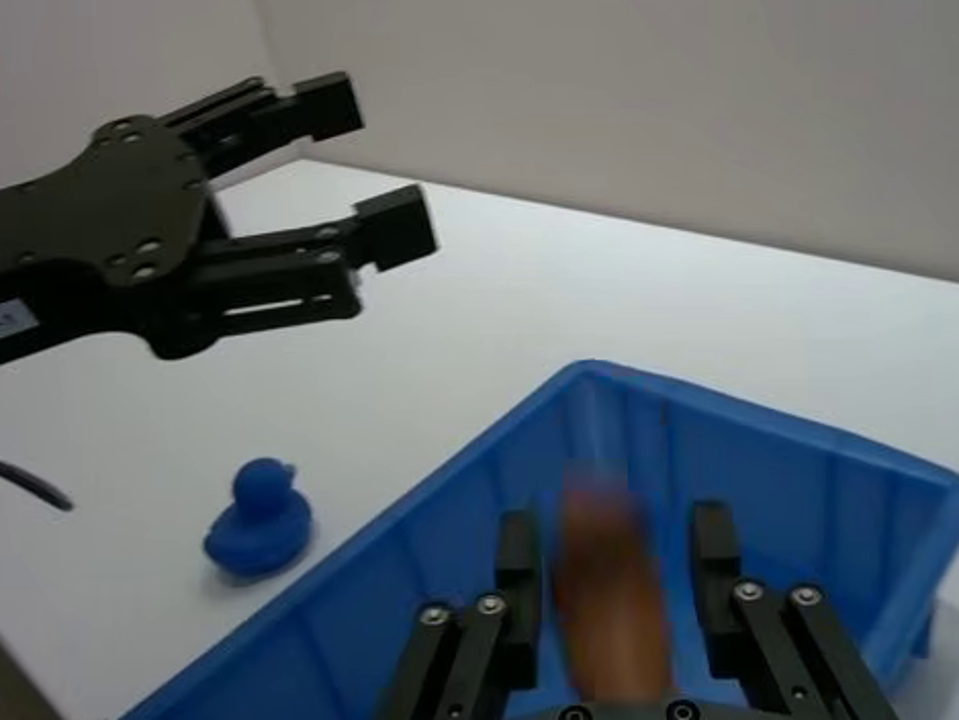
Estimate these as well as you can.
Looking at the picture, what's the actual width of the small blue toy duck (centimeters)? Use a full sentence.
The small blue toy duck is approximately 4 cm in width.

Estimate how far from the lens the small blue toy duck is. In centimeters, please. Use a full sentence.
Seen from the camera, the small blue toy duck lies at a depth of 38 cm.

